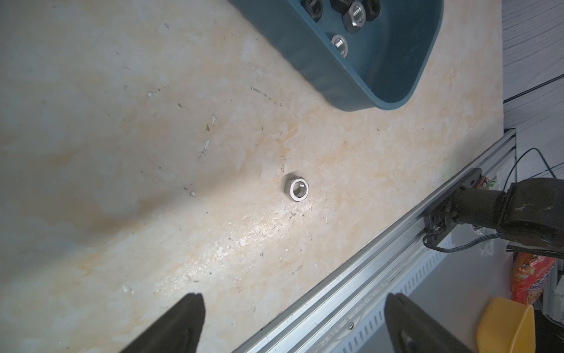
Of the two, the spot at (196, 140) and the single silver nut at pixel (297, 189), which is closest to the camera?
The spot at (196, 140).
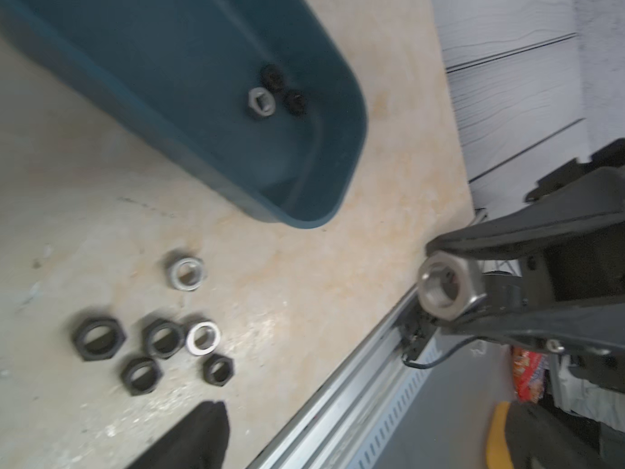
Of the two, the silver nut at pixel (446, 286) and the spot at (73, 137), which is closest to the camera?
The silver nut at pixel (446, 286).
